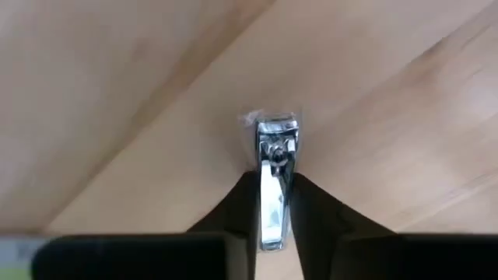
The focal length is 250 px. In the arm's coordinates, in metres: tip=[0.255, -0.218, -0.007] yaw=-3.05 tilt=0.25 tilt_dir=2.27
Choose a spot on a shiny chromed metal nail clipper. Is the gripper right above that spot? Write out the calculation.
Shiny chromed metal nail clipper: pixel (274, 175)
Spot straight below the gripper: (274, 186)
Error right in the picture ≈ -0.001 m
Error up in the picture ≈ 0.008 m
Picture right, in the arm's axes = (cos(yaw), sin(yaw)) = (cos(-3.05), sin(-3.05)) = (-0.996, -0.091)
Picture up, in the arm's axes = (-sin(yaw), cos(yaw)) = (0.091, -0.996)
Move = error right · picture right + error up · picture up = -0.001 · (-0.996, -0.091) + 0.008 · (0.091, -0.996) = (0.002, -0.008) m
Goal = tip + move = (0.255, -0.218) + (0.002, -0.008) = (0.257, -0.226) m
Length of the move = √(0.002² + (-0.008)²) = 0.008 m
Lined up (within 0.02 m)? 0.008 < 0.02, so yes
